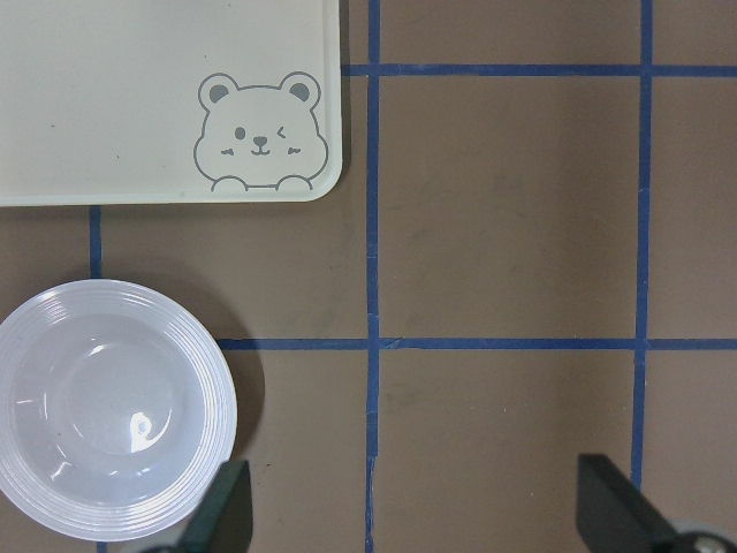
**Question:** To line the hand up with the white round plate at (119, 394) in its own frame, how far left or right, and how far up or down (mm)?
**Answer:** Move 237 millimeters to the left and 75 millimeters down.

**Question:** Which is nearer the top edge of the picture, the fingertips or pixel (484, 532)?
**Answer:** The fingertips are nearer the top of the picture than pixel (484, 532).

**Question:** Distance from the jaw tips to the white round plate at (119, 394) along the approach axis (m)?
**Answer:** 0.308 meters.

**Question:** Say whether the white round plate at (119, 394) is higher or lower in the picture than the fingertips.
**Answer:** In the picture, the white round plate at (119, 394) appears higher than the fingertips.

